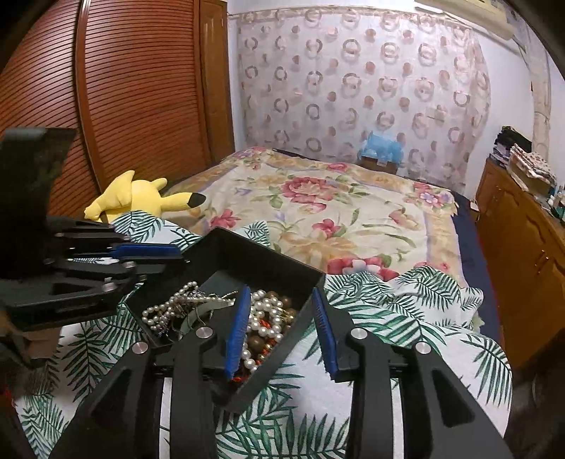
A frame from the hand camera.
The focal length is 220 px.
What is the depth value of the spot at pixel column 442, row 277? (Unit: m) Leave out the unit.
0.427
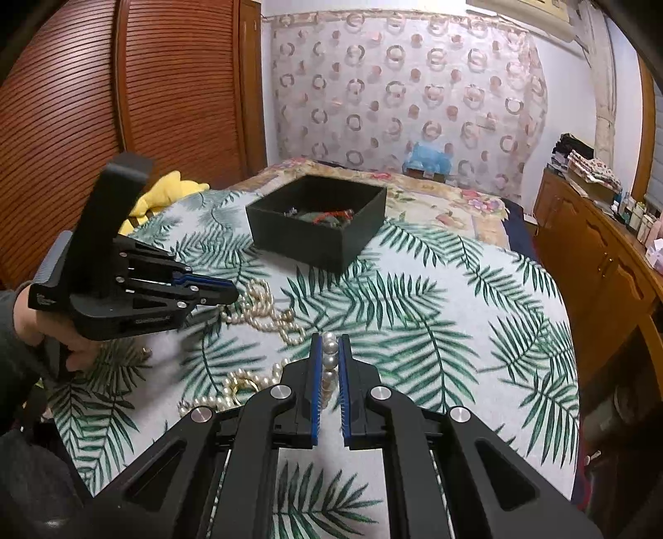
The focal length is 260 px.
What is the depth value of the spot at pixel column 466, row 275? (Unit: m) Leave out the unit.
0.265
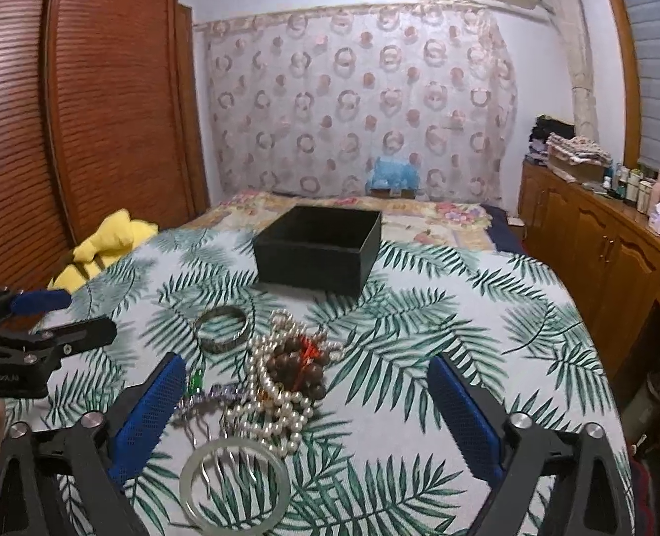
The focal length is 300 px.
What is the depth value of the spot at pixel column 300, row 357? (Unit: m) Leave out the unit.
0.209
